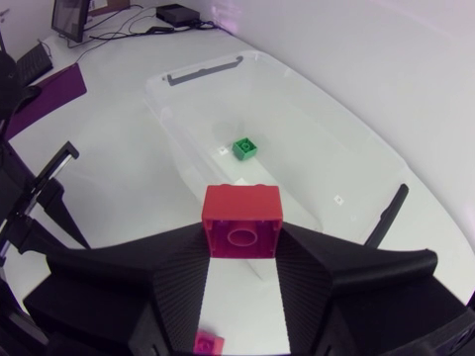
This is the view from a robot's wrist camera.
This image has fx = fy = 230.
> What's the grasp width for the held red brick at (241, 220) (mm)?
~34 mm.
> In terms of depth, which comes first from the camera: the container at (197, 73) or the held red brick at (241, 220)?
The held red brick.
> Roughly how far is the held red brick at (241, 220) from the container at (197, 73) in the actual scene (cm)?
~24.0 cm.
